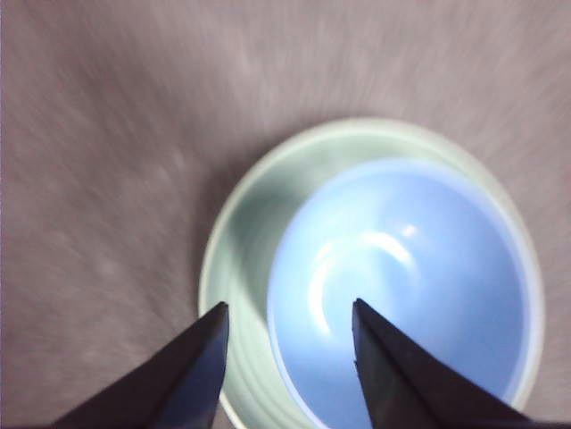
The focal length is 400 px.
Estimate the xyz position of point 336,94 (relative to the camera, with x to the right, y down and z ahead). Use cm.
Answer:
(2.9, -8.0, 26.8)

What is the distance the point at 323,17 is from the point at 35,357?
0.864 feet

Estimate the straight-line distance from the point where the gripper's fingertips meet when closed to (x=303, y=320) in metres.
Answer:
0.11

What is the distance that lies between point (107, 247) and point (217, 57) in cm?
13.1

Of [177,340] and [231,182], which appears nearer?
[177,340]

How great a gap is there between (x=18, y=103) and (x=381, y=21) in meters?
0.23

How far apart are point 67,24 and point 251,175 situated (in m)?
0.14

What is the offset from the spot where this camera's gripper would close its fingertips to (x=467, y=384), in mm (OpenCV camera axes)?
(32, 2, -47)

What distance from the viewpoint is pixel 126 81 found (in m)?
0.24

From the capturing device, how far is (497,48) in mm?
302

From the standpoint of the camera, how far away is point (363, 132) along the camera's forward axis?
0.778ft

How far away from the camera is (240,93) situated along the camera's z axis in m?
0.25

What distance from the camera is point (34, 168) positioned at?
0.22 meters

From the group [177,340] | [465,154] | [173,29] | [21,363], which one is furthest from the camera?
[465,154]

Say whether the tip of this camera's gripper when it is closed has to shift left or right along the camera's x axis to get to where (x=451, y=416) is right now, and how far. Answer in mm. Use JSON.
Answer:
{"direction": "right", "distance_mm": 25}

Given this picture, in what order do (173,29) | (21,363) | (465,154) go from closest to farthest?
(21,363), (173,29), (465,154)

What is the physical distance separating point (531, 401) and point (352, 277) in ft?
0.47

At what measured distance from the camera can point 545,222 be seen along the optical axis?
11.26 inches

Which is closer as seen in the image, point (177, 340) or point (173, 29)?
point (177, 340)

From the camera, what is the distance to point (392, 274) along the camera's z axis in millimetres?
248

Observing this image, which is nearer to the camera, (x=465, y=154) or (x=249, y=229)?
(x=249, y=229)

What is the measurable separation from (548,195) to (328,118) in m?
0.17

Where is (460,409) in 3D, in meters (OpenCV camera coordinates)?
(0.029, 0.033, 0.069)

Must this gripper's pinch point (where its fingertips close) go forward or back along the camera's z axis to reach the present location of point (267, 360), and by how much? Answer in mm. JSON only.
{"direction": "forward", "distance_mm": 101}

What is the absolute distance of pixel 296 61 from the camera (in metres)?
0.27

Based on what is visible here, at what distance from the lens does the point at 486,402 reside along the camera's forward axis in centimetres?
7.1

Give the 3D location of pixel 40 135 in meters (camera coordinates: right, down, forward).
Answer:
(-0.138, -0.044, 0.224)
